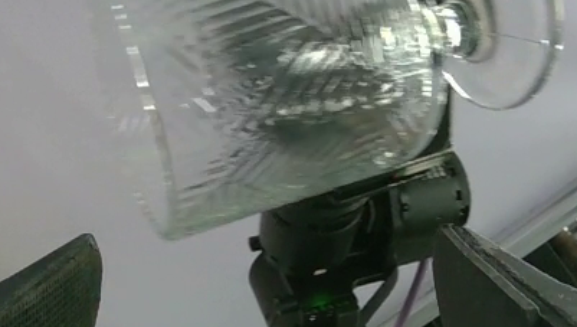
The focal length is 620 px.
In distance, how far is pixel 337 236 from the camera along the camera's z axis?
13.61 inches

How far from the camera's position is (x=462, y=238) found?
0.444 ft

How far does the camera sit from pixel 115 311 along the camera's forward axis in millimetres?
789

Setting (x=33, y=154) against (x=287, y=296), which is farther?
(x=33, y=154)

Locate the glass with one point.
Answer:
(275, 75)

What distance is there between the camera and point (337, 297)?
379 millimetres

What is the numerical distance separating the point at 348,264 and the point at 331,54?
0.238 meters

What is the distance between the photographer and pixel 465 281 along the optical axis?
0.408ft

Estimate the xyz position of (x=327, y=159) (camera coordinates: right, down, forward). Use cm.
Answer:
(1.0, -0.1, 16.7)

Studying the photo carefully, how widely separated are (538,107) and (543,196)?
12.5 centimetres

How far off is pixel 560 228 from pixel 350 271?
53.7 cm

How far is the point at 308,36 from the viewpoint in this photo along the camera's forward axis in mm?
157

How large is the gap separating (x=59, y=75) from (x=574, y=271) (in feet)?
3.999

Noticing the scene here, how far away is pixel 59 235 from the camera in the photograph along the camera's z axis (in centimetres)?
73.6

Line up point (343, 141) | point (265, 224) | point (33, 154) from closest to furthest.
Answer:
point (343, 141), point (265, 224), point (33, 154)

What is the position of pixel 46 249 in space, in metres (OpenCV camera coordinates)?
(-0.291, 0.104, 0.740)

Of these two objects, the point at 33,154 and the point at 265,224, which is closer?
the point at 265,224

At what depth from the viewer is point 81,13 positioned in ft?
2.117
